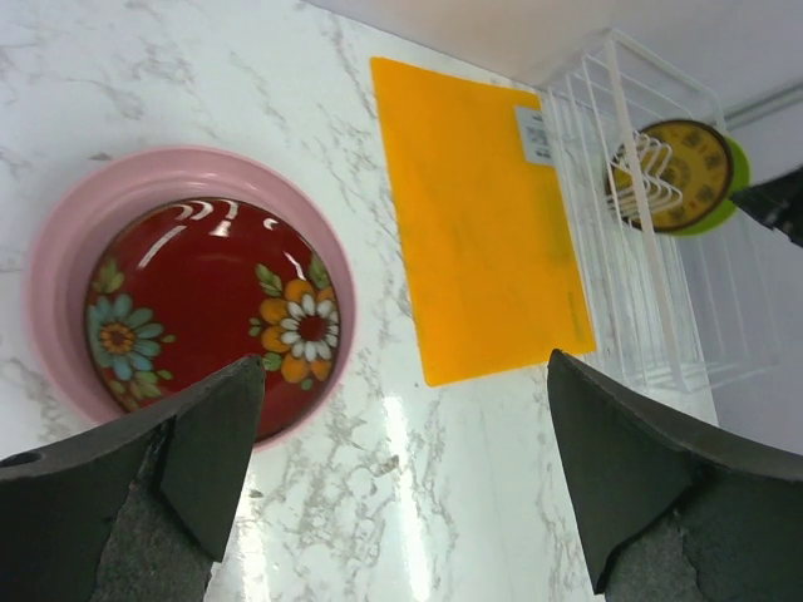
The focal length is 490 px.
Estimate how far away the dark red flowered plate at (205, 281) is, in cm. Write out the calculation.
Physical size ≈ 19.3 cm
Edge pixels: (29, 272), (354, 305)
Apparent size = √((354 - 29)² + (305 - 272)²) = 327 px
Depth = focal length × physical size / apparent size = 490 × 19.3 / 327 = 28.9 cm
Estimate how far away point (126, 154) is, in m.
0.314
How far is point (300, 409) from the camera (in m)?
0.327
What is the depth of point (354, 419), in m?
0.378
